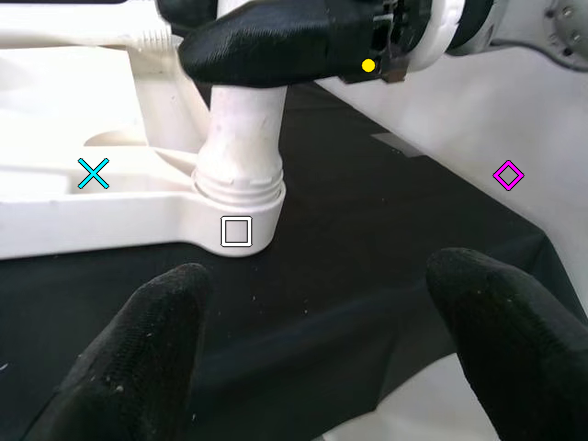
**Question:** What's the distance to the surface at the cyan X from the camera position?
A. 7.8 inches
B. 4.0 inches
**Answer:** A

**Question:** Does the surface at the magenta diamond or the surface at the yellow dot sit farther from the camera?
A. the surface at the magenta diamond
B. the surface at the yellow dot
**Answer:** A

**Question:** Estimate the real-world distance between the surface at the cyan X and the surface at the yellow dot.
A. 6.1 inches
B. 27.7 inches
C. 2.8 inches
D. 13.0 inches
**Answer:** A

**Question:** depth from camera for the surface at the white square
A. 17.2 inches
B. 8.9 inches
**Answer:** B

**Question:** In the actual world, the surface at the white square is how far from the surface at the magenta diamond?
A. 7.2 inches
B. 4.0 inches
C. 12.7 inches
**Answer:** C

